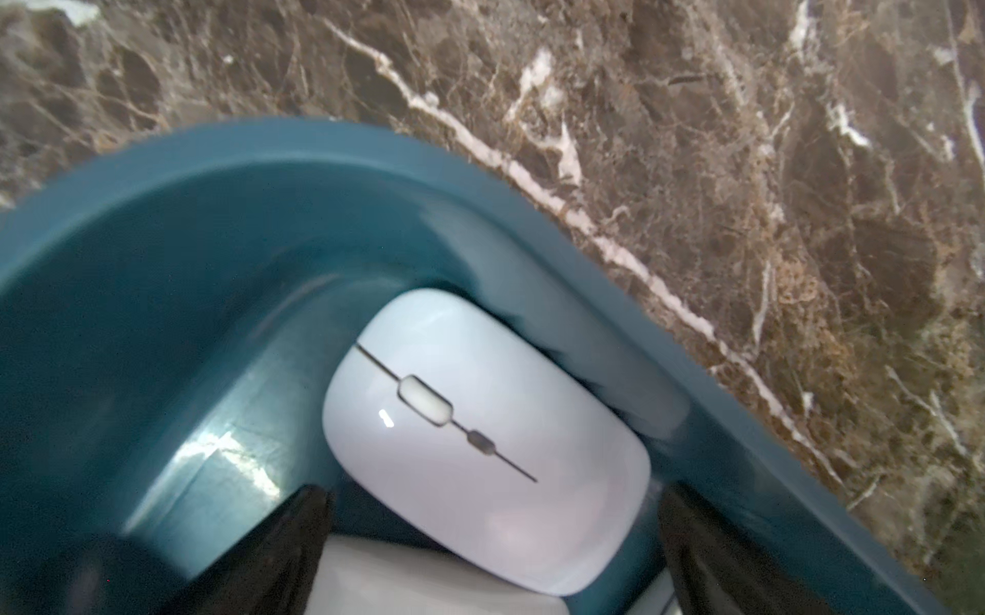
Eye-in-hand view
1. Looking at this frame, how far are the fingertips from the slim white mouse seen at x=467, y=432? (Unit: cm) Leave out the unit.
2.1
